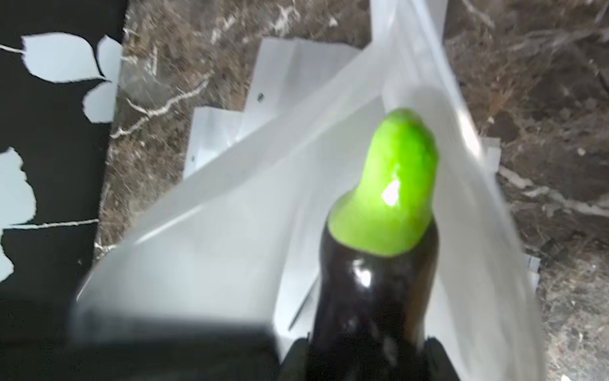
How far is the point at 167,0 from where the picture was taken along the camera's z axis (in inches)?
18.64

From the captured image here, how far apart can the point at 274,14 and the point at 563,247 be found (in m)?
0.288

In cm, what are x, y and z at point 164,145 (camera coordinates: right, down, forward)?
(-16.8, -5.4, 44.8)

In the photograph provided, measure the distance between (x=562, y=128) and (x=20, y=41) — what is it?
2.248 feet

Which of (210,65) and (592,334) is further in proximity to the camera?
(210,65)

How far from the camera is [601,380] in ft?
0.436

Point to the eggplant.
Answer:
(374, 299)

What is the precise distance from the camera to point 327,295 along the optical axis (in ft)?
0.250

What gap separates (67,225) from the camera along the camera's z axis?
0.606 m

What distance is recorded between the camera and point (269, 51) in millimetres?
312

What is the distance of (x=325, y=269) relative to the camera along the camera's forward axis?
76 mm

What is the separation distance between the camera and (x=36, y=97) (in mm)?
563

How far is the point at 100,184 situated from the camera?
0.628 m

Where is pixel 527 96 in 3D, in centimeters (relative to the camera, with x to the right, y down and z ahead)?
(11.8, -4.6, 15.5)

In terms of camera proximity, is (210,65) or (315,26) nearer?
(315,26)

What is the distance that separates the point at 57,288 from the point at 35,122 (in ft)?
0.792

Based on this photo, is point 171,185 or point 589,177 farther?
point 171,185

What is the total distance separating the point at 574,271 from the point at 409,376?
0.415 ft
